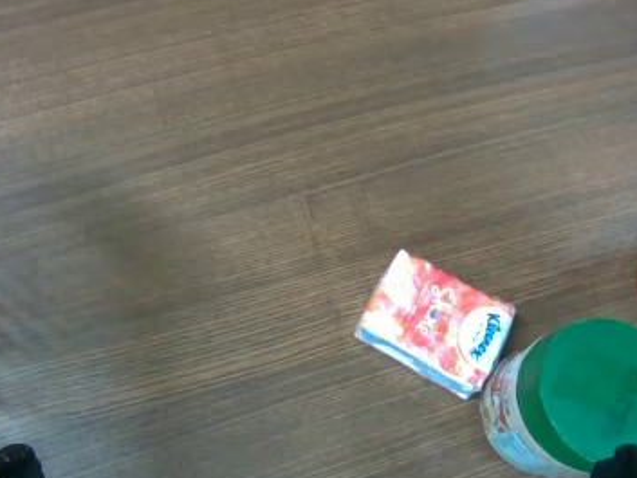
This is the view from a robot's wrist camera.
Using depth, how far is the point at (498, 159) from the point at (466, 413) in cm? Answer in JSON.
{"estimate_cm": 16.8}

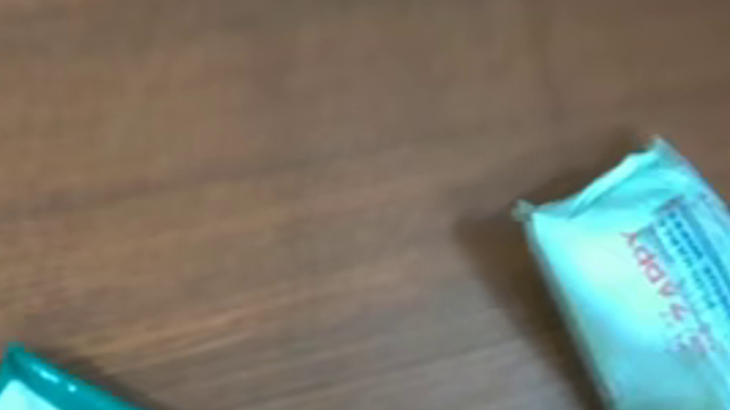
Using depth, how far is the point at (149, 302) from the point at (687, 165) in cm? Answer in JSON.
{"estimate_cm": 19.3}

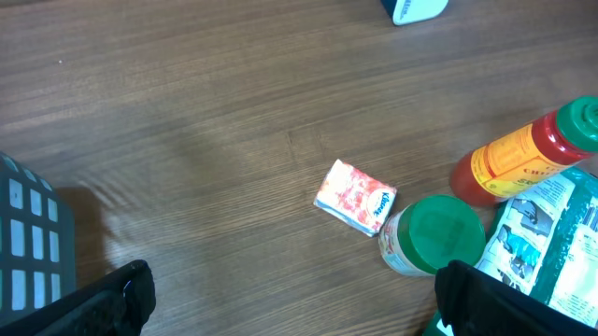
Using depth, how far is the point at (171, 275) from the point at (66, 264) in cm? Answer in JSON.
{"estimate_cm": 9.4}

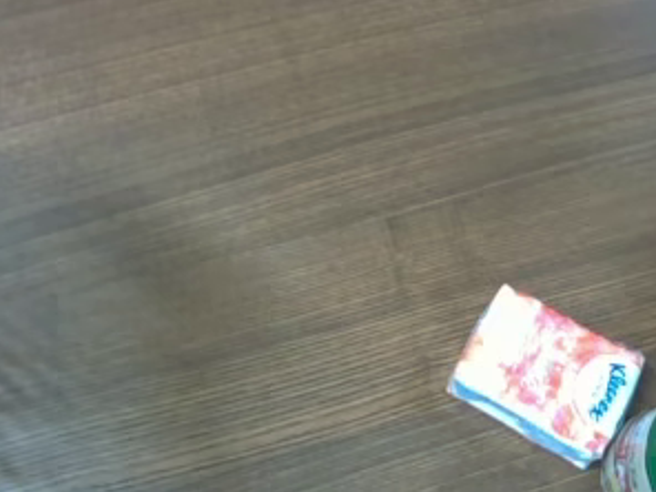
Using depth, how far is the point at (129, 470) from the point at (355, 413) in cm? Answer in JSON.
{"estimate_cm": 10.2}

